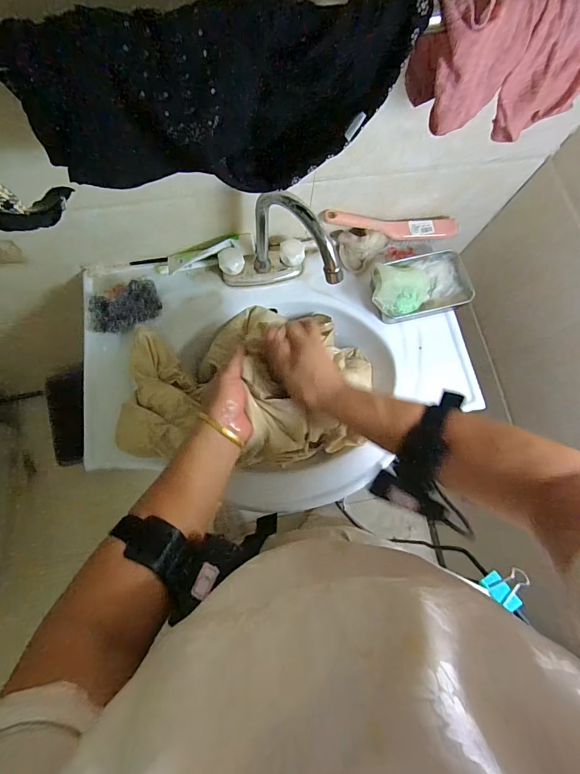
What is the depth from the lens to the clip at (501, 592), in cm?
37.2
